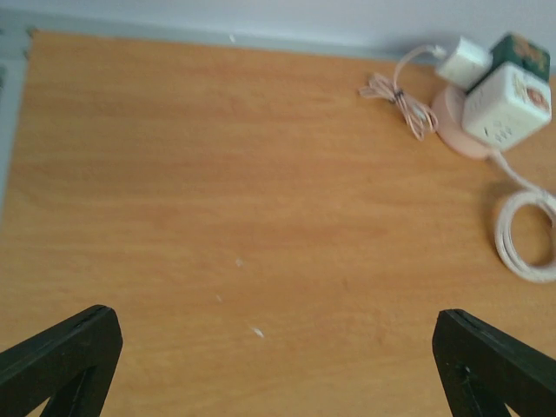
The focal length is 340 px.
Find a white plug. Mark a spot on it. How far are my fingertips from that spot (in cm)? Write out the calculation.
Where the fingertips would meet: pixel (277, 326), depth ~ 9.5 cm
White plug: pixel (467, 62), depth ~ 37.0 cm
Forward = object depth - fingertip depth = 37.0 - 9.5 = 27.5 cm
Right of the fingertips ~ 21.1 cm
Down from the fingertips ~ -19.1 cm
Straight-line distance = sqrt(forward**2 + right**2 + down**2) = sqrt(27.5**2 + 21.1**2 + (-19.1)**2) = 39.6 cm
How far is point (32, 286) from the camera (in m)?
0.26
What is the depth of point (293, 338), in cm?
28.6
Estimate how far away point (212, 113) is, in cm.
34.8
